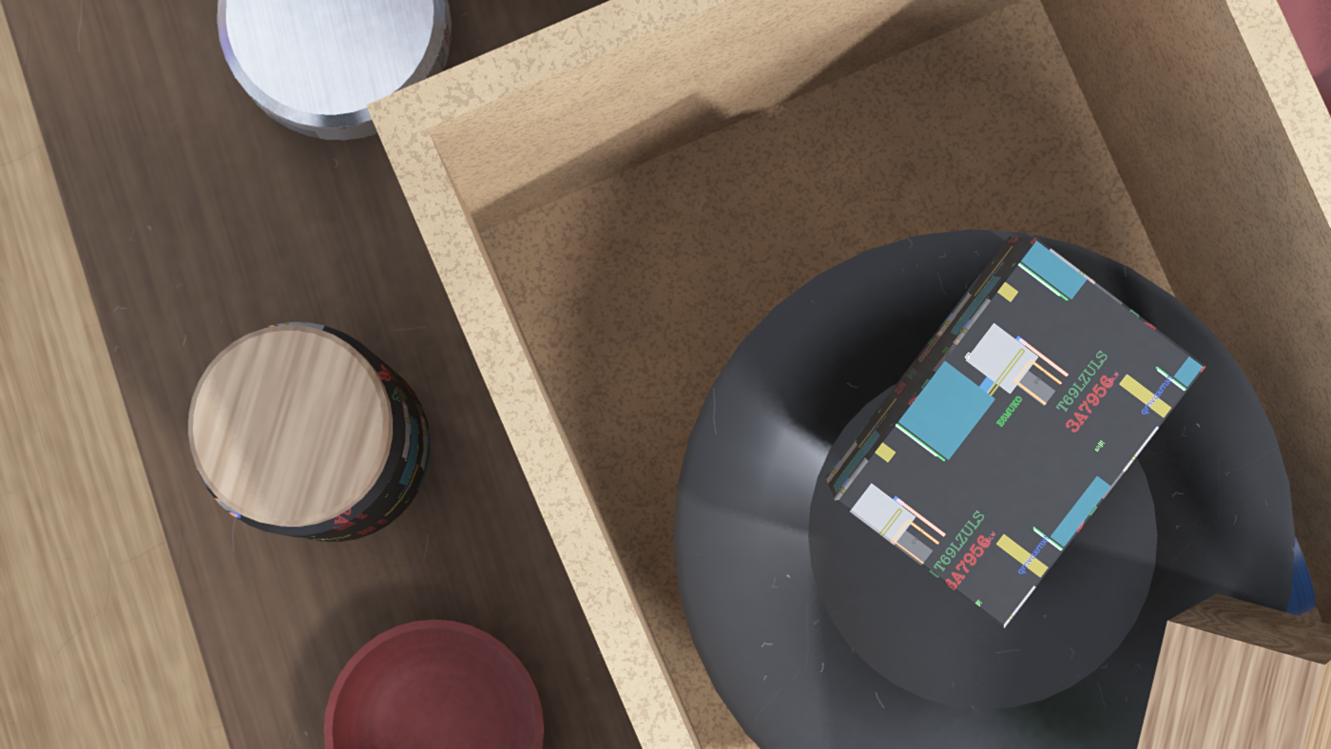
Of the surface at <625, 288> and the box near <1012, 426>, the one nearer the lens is the box near <1012, 426>.
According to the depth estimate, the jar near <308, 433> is 0.838 m from the camera.
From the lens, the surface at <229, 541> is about 0.960 m away.
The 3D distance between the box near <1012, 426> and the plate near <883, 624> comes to 0.129 m.
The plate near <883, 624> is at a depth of 0.870 m.
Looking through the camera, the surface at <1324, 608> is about 0.944 m away.
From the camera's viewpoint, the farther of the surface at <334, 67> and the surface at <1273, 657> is the surface at <334, 67>.
